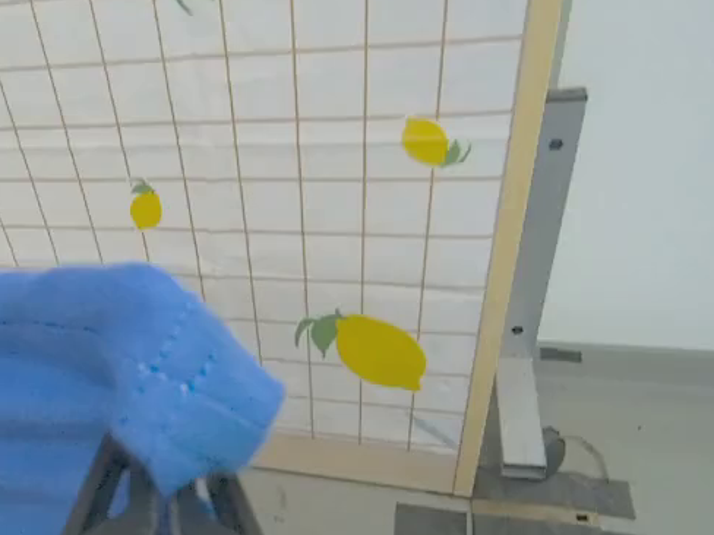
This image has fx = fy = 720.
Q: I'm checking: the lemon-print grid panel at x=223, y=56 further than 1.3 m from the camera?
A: No.
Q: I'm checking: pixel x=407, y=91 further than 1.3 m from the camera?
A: No.
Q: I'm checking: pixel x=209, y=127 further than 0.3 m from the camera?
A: Yes.
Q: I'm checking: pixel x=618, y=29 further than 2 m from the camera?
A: No.
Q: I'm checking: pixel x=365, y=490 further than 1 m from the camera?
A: No.
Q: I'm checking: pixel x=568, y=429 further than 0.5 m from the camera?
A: Yes.
